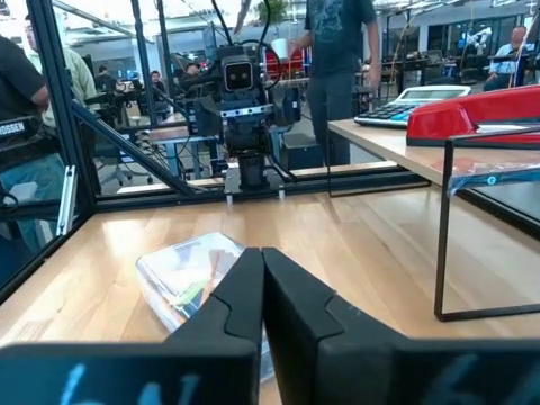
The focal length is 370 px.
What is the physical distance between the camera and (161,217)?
0.707 meters

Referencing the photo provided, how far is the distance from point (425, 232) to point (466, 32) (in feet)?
15.098

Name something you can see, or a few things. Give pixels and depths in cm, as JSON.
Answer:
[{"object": "case", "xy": [192, 273], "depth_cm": 40.1}]

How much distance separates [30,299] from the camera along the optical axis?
0.443 meters

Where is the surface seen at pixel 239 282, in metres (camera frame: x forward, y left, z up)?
(0.079, 0.007, -0.017)

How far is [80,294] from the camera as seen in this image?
0.451 m

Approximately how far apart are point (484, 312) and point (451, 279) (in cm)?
6.2

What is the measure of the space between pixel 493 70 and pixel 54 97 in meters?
4.604

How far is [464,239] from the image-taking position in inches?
21.22

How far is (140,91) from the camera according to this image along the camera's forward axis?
2.499 meters

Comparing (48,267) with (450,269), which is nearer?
(450,269)

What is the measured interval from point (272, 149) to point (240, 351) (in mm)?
741

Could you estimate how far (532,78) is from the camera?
3.560 m

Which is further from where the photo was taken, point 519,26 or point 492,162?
point 519,26

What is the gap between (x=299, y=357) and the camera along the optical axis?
0.074 metres

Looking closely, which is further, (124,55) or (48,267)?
(124,55)

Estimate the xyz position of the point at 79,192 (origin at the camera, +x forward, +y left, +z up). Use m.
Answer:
(0.739, 0.406, 0.021)

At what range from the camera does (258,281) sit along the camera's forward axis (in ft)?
0.265
